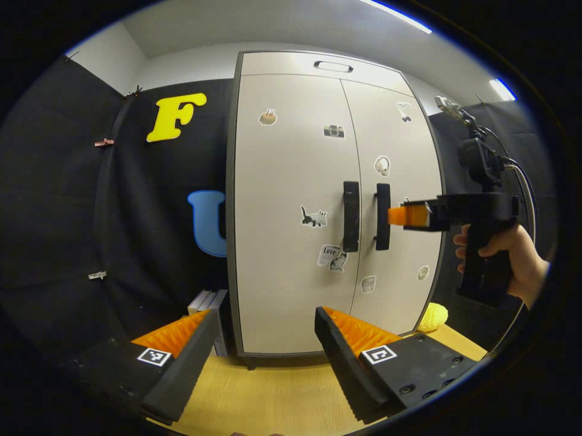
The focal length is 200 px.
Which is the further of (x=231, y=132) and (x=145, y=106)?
(x=145, y=106)

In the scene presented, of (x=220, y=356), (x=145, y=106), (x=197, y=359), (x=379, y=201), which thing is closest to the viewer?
(x=197, y=359)

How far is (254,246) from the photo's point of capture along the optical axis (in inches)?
14.64

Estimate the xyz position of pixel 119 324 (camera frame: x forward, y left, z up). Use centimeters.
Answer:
(52.7, 82.4, -61.4)

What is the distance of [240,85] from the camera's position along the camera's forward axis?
361 mm

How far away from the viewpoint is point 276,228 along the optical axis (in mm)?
374

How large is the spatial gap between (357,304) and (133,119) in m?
1.26

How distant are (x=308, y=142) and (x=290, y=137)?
3.9 cm

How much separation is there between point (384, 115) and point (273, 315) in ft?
2.00

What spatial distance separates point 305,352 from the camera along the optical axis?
400mm

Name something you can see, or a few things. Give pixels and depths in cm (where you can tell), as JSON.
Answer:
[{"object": "wooden floor", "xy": [265, 393]}, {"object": "shoe cabinet", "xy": [296, 200], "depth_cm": 37.6}]

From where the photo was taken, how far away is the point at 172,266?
0.72 m

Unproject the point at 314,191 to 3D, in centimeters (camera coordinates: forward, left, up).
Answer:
(37.8, -4.7, 6.0)

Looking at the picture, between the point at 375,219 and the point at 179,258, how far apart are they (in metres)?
0.77

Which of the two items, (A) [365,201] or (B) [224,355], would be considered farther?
(B) [224,355]

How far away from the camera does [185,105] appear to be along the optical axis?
0.69 m

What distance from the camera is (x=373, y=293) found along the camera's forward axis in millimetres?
399

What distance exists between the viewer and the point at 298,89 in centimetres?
37.2
